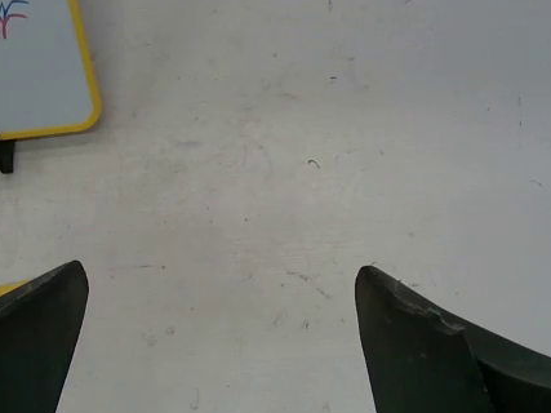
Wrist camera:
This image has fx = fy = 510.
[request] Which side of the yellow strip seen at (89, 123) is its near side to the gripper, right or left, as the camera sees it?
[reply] Right.
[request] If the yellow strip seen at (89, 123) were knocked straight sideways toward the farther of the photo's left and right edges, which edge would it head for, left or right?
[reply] Right.
